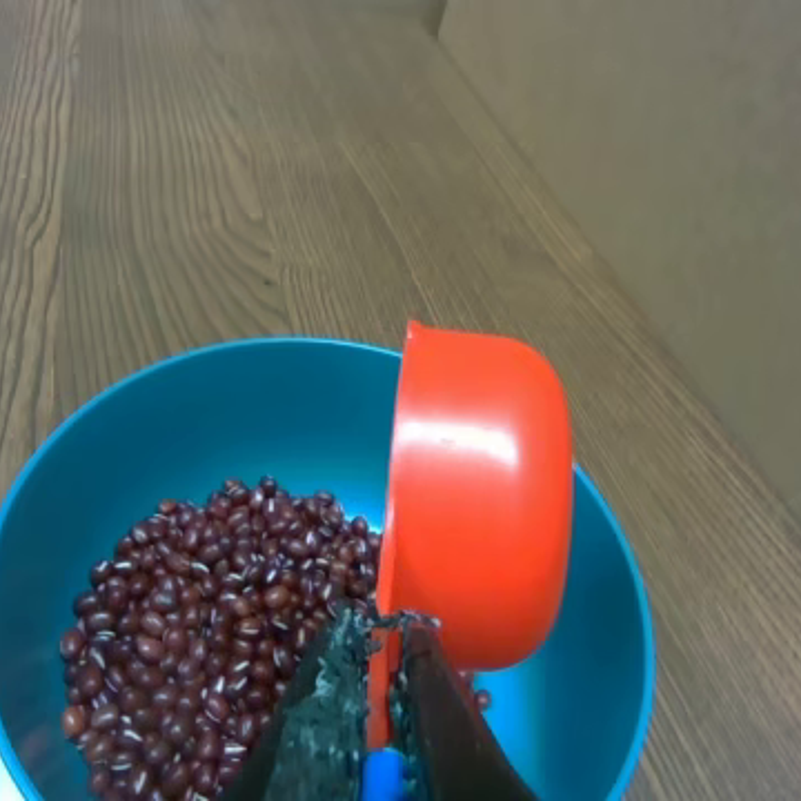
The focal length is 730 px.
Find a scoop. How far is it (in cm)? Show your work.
Position in the image: (481, 501)
Opposite edges: (388, 490), (570, 509)
Span in the image = √((570 - 388)² + (509 - 490)²) = 183 px
True span ≈ 3.2 cm
Distance = focal length × true span / span in the image = 730 × 3.2 / 183 = 12.8 cm
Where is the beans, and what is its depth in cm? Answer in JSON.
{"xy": [214, 612], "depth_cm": 21.3}
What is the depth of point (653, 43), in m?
0.488
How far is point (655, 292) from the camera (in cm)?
49.2
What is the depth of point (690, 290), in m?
0.462
